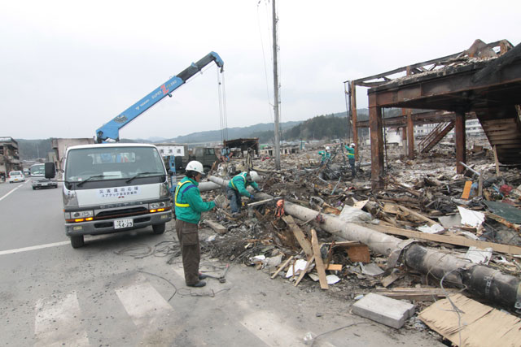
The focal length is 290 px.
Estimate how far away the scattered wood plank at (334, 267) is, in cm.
458.2
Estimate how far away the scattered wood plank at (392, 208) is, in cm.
707.8
